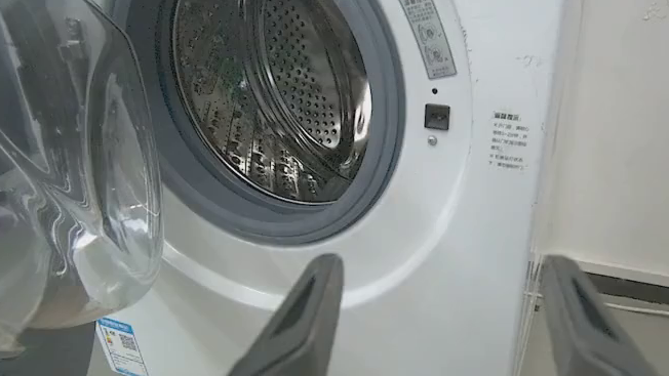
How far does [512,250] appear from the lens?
43.5 cm

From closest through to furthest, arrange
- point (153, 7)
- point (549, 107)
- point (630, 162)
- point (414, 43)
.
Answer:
point (549, 107) → point (414, 43) → point (153, 7) → point (630, 162)

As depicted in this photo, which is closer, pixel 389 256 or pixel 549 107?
pixel 549 107

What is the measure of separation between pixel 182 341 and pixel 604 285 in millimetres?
779

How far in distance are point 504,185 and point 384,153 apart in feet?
0.395

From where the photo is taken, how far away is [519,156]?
0.402 metres

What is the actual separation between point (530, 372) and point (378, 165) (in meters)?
0.512

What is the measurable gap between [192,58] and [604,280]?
0.826 metres

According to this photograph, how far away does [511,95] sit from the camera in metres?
0.389

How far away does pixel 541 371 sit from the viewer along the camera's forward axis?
0.769m

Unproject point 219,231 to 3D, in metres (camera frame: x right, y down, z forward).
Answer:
(-0.134, 0.052, 0.629)

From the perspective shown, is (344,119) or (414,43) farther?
(344,119)

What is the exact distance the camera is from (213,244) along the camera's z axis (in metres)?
0.639

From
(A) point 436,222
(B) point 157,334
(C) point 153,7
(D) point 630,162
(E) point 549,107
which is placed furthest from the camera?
(D) point 630,162

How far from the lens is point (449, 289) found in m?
0.482

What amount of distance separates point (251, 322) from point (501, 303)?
1.036 feet

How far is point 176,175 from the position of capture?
62.8cm

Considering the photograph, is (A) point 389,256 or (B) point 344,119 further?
(B) point 344,119

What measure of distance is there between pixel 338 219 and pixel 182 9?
30.1 centimetres

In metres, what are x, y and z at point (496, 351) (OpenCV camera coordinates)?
(0.163, 0.167, 0.483)

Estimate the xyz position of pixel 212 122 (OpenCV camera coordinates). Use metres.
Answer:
(-0.151, -0.082, 0.695)

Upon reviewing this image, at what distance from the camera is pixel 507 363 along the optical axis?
481 mm

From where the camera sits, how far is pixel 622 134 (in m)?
0.832
